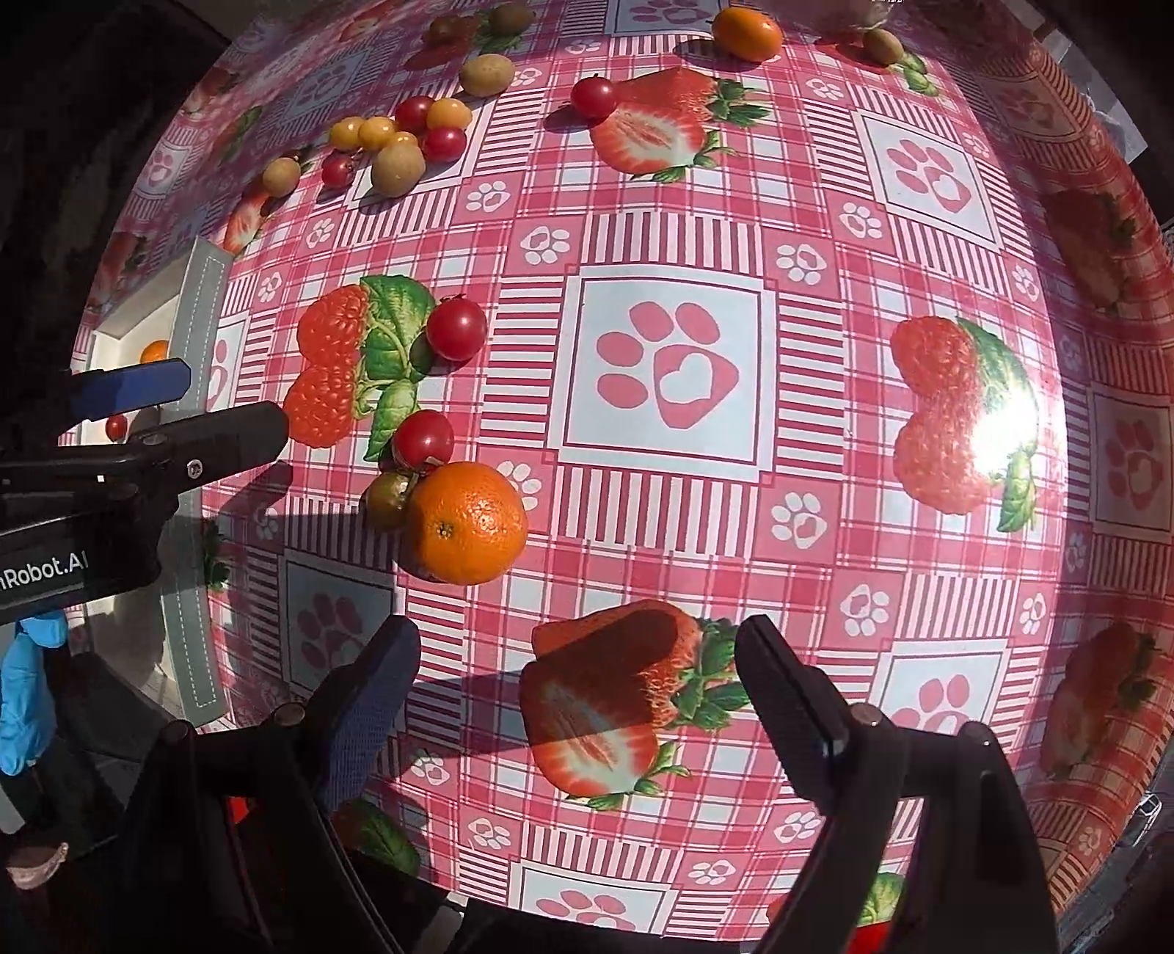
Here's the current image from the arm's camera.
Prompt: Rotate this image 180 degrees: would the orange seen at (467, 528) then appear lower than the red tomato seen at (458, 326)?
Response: no

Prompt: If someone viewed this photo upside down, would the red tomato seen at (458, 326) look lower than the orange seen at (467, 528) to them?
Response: yes

